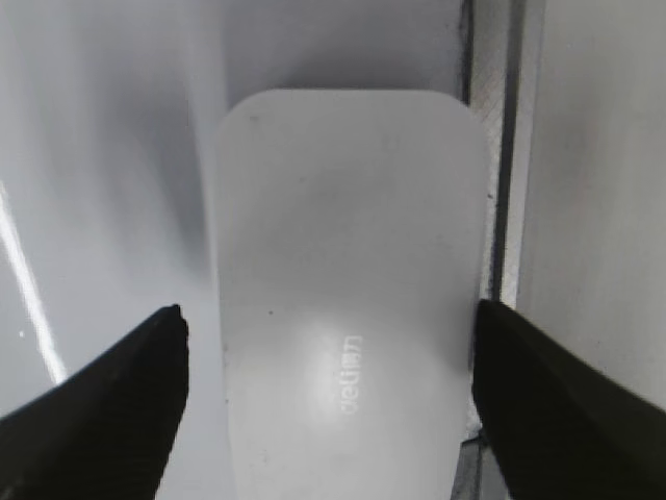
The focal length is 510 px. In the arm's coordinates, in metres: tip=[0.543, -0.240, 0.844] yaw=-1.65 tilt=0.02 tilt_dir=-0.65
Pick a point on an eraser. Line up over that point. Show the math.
Eraser: pixel (344, 228)
Spot straight below the gripper: (329, 324)
Gap right in the picture ≈ 0.003 m
Gap up in the picture ≈ 0.023 m
Picture right, in the arm's axes = (cos(yaw), sin(yaw)) = (cos(-1.65), sin(-1.65)) = (-0.079, -0.997)
Picture up, in the arm's axes = (-sin(yaw), cos(yaw)) = (0.997, -0.079)
Move = gap right · picture right + gap up · picture up = 0.003 · (-0.079, -0.997) + 0.023 · (0.997, -0.079) = (0.023, -0.005) m
Target = tip + move = (0.543, -0.240) + (0.023, -0.005) = (0.566, -0.245) m
Length of the move = √(0.023² + (-0.005)²) = 0.024 m
Lined up to begin with (within 0.02 m)? 0.024 ≥ 0.02, so no
